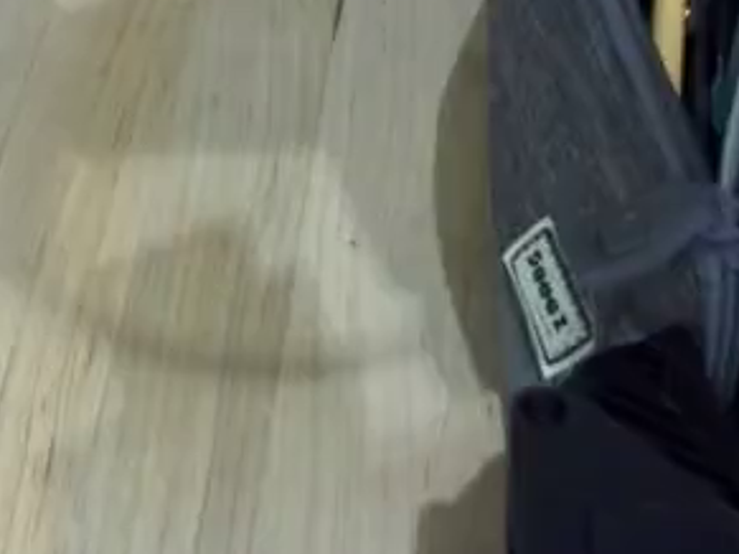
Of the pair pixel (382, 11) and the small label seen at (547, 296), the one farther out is pixel (382, 11).
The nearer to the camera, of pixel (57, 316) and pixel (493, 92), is pixel (493, 92).
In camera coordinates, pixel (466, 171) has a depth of 295 mm.
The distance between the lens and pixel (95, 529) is 244 mm.
